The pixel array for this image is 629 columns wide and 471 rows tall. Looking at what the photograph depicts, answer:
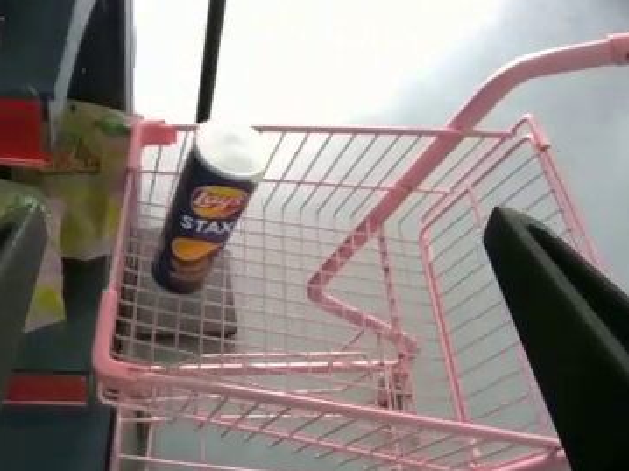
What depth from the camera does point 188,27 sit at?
6.289 feet

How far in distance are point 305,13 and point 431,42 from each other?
1.606ft

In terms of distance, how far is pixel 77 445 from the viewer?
92.3 centimetres

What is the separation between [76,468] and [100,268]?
1.390 feet

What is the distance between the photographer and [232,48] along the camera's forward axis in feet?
6.50

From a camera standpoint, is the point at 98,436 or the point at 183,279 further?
the point at 98,436

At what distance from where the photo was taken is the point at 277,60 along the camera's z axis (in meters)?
2.01

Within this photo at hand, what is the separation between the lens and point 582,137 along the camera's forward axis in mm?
2147

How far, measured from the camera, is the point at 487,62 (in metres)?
2.29

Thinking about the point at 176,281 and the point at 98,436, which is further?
the point at 98,436

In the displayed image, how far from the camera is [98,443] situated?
0.93 metres

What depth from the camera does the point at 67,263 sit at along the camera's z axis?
0.69m

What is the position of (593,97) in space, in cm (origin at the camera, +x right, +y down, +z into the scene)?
(99.7, -50.5, 229.4)

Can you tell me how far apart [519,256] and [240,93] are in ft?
6.04

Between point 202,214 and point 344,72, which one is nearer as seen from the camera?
point 202,214

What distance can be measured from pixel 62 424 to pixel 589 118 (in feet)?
6.67

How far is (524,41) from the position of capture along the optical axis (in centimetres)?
243.6

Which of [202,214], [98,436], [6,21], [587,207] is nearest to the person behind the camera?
[6,21]

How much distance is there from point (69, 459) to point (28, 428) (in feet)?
0.30

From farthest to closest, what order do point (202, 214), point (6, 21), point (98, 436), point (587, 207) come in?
1. point (587, 207)
2. point (98, 436)
3. point (202, 214)
4. point (6, 21)

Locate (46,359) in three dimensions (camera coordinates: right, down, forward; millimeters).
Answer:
(-312, 146, 623)

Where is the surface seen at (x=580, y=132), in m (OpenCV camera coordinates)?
(0.899, -0.355, 2.157)

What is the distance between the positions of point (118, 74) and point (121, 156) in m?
0.10
